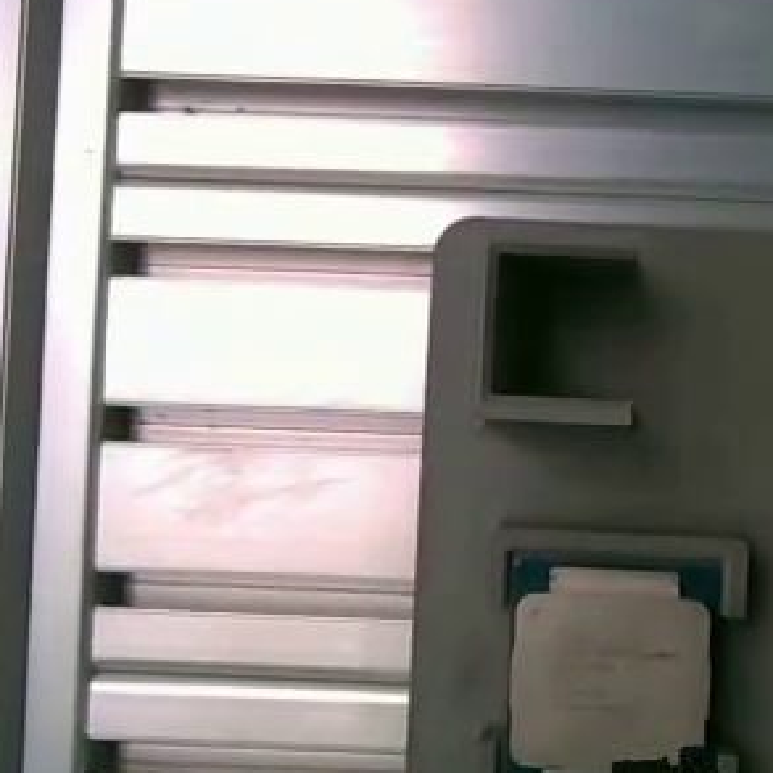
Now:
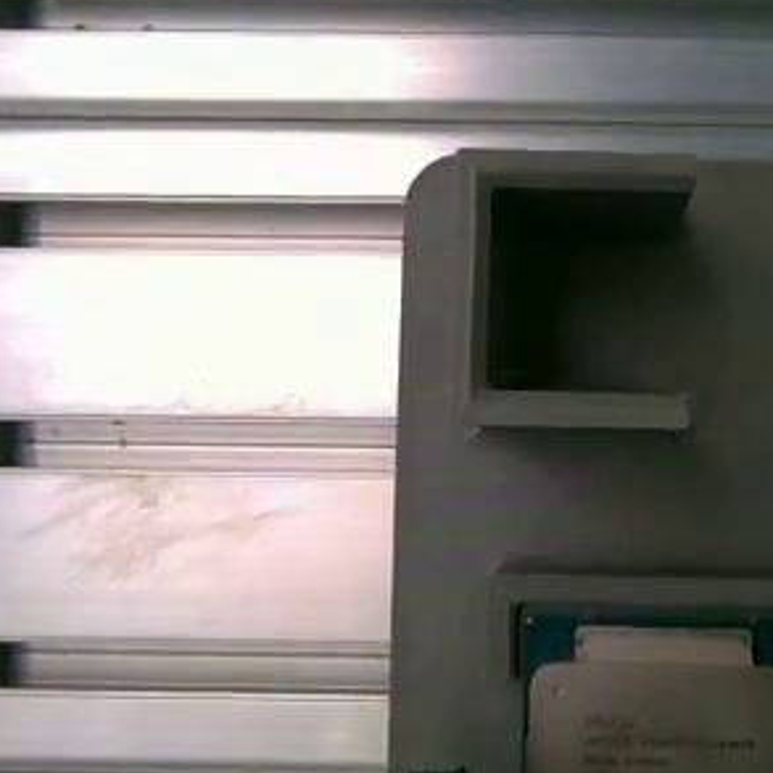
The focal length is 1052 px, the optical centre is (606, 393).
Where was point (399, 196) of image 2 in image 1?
[428, 247]
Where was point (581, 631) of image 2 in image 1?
[555, 571]
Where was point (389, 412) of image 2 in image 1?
[415, 408]
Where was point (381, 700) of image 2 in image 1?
[403, 623]
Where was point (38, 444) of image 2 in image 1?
[147, 425]
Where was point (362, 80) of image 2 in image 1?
[403, 157]
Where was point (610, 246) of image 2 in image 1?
[585, 288]
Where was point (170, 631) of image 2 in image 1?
[248, 568]
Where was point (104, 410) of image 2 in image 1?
[202, 400]
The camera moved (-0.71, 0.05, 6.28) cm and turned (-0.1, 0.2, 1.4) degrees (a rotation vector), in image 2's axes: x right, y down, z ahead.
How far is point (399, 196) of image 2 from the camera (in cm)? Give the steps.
In image 1: (428, 247)
Lens distortion: small
Without the rotation = (428, 247) rotated by (0.1, -0.2, -1.4) degrees = (421, 249)
Shift in y = 249 - 196 = 53 px
Pixels from centre = 249 - 393 = -144 px
Depth = (focal length × move down - pixels from centre × move ahead) / shift = (1052 × 0.05 - (-144) × 6.28) / 53 = (52.6 - (-904.32)) / 53 = 956.92 / 53 = 18.1 cm
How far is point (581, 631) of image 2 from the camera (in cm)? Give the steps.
In image 1: (555, 571)
Lens distortion: small
Without the rotation = (555, 571) rotated by (0.1, -0.2, -1.4) degrees = (556, 570)
Shift in y = 570 - 631 = -61 px
Pixels from centre = 570 - 393 = 177 px
Depth = (focal length × move down - pixels from centre × move ahead) / shift = (1052 × 0.05 - 177 × 6.28) / (-61) = (52.6 - 1111.56) / (-61) = -1058.96 / (-61) = 17.4 cm
